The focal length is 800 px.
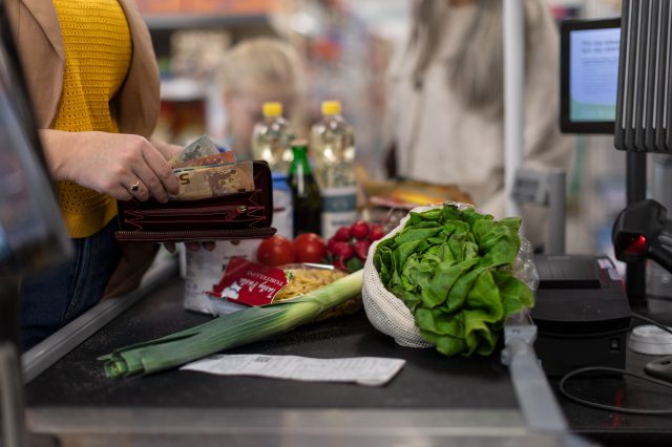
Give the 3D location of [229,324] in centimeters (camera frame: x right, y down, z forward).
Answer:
(-17, 17, 131)

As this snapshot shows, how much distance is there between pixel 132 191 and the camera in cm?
134

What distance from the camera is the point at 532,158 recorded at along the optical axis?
3.10 metres

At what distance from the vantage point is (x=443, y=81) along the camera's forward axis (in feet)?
10.9

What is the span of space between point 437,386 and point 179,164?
650 millimetres

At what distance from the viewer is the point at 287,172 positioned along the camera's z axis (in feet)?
7.29

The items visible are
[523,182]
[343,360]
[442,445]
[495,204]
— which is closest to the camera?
[442,445]

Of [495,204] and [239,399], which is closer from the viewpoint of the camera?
[239,399]

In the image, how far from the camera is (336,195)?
212 centimetres

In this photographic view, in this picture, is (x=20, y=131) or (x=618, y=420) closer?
(x=20, y=131)

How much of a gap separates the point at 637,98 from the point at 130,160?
0.89m

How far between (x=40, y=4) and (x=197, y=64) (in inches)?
148

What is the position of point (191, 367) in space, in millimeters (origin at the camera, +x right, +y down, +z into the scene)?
(-219, 219, 1222)

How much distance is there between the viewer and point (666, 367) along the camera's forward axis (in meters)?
1.41

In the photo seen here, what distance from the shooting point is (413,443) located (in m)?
0.94

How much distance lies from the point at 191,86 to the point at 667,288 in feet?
12.2

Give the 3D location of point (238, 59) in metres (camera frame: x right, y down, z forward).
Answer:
(-0.46, -0.78, 3.80)

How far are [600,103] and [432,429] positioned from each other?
44.6 inches

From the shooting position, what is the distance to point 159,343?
1.25 m

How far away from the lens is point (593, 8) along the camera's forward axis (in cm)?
418

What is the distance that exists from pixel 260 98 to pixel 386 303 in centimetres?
257

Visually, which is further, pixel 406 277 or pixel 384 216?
pixel 384 216

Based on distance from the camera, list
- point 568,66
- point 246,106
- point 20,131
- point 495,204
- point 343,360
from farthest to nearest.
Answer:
1. point 246,106
2. point 495,204
3. point 568,66
4. point 343,360
5. point 20,131
